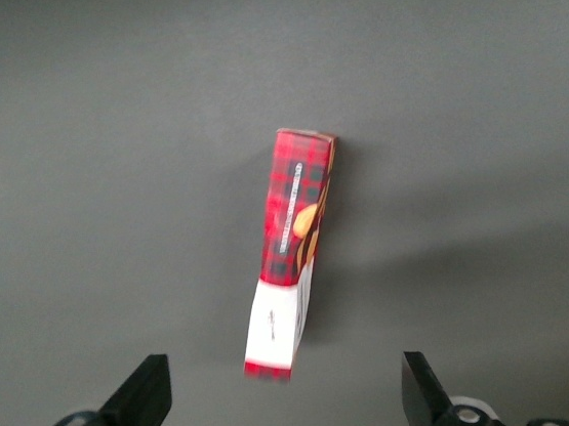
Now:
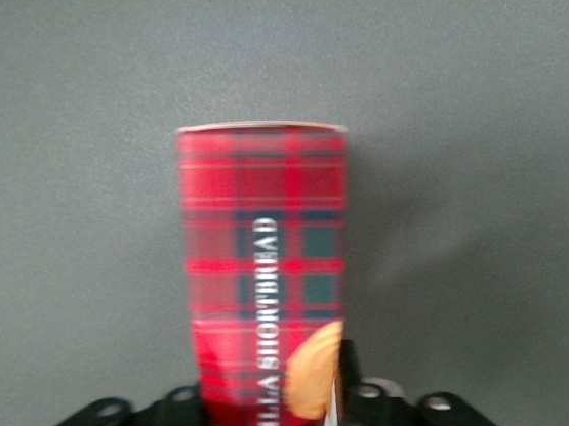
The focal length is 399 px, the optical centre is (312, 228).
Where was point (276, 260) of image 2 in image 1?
[300, 180]
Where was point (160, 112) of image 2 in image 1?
[254, 106]
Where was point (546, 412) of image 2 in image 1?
[416, 299]
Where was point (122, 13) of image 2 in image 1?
[246, 55]
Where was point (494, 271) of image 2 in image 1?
[403, 220]
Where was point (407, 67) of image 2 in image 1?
[379, 109]
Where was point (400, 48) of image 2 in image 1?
[377, 99]
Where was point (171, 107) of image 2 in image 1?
[260, 105]
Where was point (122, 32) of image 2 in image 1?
[244, 63]
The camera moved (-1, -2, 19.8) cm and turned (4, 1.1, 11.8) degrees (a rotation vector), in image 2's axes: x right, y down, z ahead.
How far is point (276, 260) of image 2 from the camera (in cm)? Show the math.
In image 1: (300, 180)
Lens distortion: small
Corrected for the turn = (300, 180) rotated by (-4, -1.1, -11.8) degrees = (286, 212)
Disparity in y = 212 - 260 = -48 px
Pixels from centre = 212 - 228 = -16 px
Depth = (focal length × move down - pixels from centre × move ahead) / disparity = (399 × (-2) - (-16) × 19.8) / (-48) = (-798 - (-316.8)) / (-48) = -481.2 / (-48) = 10.0 cm
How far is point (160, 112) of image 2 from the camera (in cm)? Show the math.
In image 1: (254, 106)
Lens distortion: small
Corrected for the turn = (254, 106) rotated by (-4, -1.1, -11.8) degrees = (227, 150)
Disparity in x = 227 - 160 = 67 px
Pixels from centre = 227 - 312 = -85 px
Depth = (focal length × move right - pixels from centre × move ahead) / disparity = (399 × (-1) - (-85) × 19.8) / 67 = (-399 - (-1683)) / 67 = 1284 / 67 = 19.2 cm
